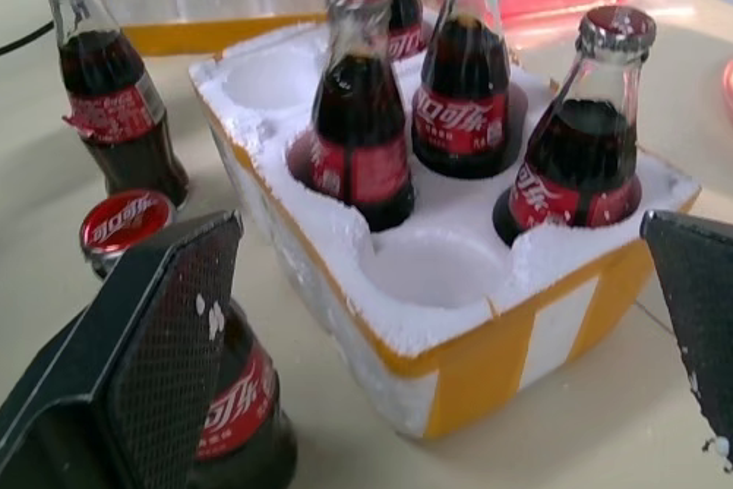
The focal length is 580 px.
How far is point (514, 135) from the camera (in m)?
0.32
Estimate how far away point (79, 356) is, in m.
0.06
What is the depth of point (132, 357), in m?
0.06
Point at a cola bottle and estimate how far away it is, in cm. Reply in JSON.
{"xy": [119, 112], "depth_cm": 34.4}
